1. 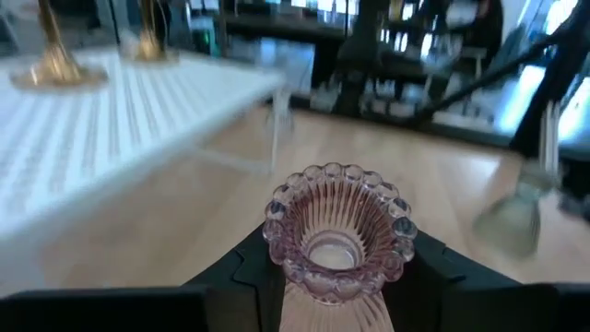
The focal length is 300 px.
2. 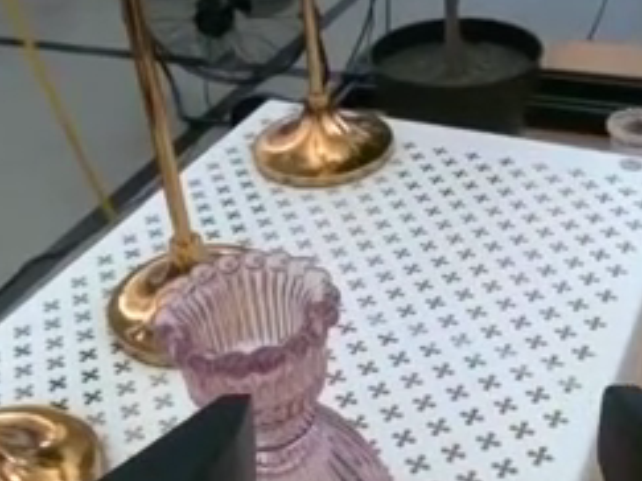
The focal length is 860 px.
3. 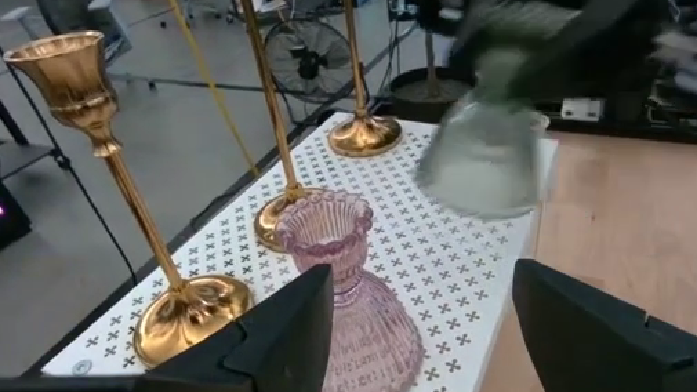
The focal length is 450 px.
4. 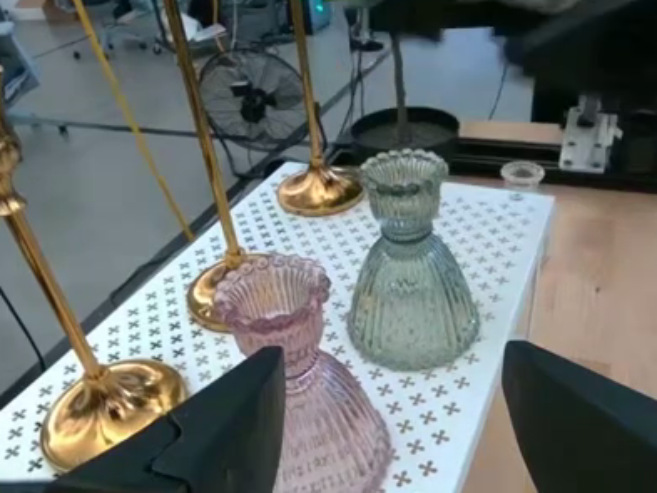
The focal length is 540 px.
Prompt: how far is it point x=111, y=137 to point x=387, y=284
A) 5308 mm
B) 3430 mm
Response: B

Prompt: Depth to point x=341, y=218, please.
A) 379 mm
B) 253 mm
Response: A

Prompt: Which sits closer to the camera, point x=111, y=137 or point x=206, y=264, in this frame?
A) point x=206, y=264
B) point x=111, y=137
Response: A

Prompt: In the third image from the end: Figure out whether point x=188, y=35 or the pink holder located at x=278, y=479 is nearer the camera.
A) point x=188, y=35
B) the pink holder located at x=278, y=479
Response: B

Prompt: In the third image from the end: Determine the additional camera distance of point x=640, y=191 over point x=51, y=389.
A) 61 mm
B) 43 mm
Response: A

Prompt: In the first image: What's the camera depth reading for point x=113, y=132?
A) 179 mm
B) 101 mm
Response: A

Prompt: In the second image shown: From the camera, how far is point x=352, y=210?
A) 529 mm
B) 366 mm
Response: B

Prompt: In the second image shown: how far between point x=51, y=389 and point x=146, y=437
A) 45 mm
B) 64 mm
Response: A

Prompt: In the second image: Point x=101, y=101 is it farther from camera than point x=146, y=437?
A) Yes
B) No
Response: A

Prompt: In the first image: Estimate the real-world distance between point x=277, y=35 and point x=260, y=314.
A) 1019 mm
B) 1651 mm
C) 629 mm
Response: A

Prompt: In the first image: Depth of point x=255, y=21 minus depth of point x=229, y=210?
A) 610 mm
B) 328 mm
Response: A

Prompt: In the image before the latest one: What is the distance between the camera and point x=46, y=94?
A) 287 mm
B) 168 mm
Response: B

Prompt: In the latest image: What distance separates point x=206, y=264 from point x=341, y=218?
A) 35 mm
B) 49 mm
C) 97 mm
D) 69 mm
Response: C

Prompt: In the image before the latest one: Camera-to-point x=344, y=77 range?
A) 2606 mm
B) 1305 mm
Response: A

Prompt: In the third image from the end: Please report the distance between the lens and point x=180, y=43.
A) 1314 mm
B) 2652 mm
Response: B

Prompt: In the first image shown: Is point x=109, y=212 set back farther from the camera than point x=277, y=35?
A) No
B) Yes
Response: A

